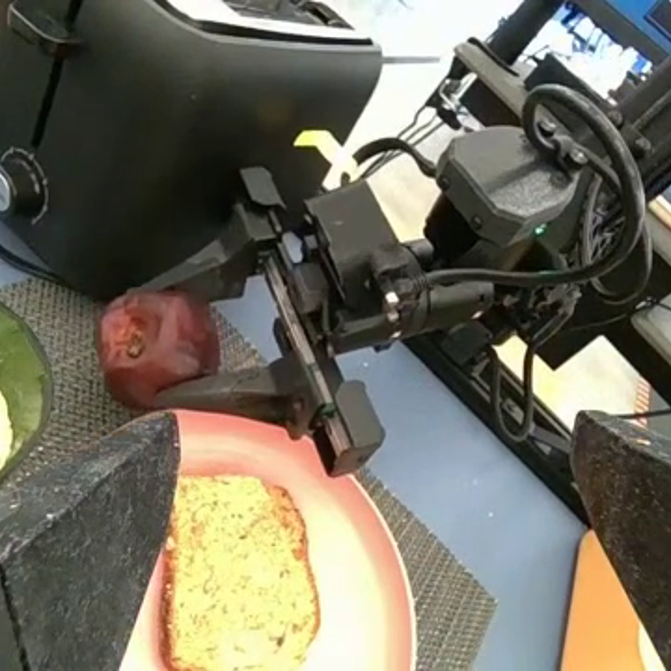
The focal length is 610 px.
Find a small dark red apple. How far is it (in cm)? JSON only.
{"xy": [157, 334], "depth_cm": 29.8}
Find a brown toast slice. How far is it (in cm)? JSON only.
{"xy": [239, 588], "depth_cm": 29.8}
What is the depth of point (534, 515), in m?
0.491
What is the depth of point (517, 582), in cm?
43.1
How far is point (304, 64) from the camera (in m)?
0.337
